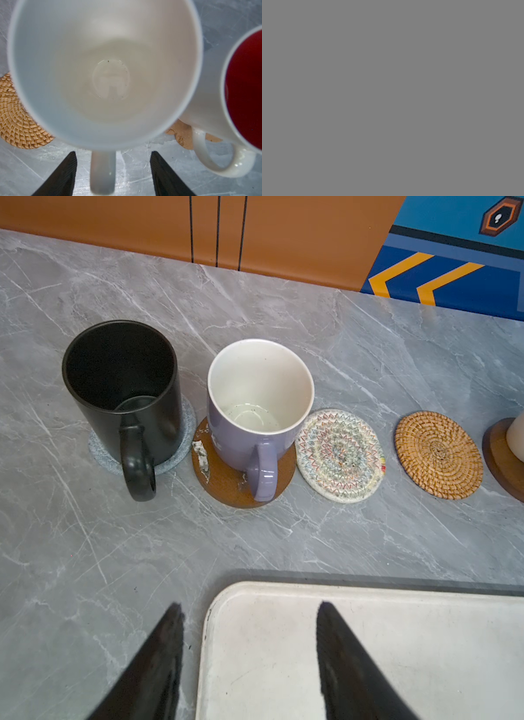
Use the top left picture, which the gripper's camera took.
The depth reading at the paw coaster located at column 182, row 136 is 0.154 metres.
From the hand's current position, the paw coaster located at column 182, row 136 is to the right.
